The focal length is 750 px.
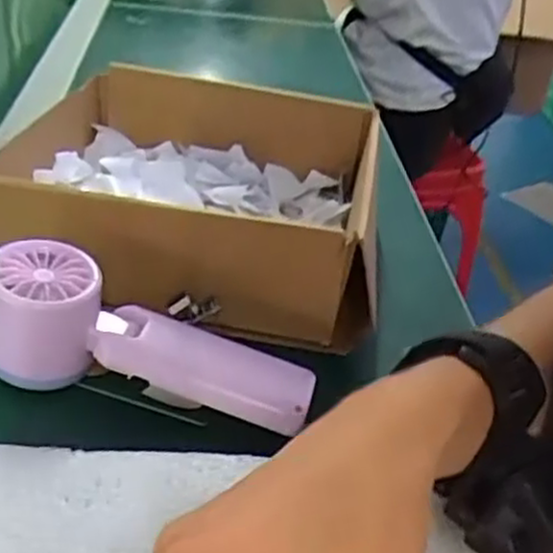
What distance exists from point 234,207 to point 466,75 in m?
0.941

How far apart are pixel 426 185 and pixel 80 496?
4.024 ft

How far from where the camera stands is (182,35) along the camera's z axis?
94.1 cm

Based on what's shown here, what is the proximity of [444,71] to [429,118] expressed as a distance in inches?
2.99

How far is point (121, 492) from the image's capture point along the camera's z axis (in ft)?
0.997

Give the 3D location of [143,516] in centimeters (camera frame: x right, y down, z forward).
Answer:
(-5.5, 9.9, 29.6)

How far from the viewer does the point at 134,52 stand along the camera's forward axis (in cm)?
91.6

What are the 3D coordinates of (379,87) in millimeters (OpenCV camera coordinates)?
(171, -310, 1354)

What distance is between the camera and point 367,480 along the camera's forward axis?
21.8 cm

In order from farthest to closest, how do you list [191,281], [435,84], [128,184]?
[435,84], [128,184], [191,281]

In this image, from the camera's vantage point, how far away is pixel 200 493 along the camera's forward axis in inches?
12.20

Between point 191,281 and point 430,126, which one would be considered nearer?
point 191,281

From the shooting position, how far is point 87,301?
351 mm

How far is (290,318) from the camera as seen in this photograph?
415 mm

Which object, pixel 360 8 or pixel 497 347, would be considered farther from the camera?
pixel 360 8

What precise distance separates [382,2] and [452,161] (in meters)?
0.294

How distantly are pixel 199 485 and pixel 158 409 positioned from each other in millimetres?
65

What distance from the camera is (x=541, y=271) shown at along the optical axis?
246.6cm

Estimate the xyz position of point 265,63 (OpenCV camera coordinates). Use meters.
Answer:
(-0.019, -0.294, 1.128)

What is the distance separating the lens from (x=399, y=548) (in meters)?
0.213

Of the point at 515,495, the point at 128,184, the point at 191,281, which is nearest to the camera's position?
the point at 515,495

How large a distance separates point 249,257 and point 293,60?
3.113 feet
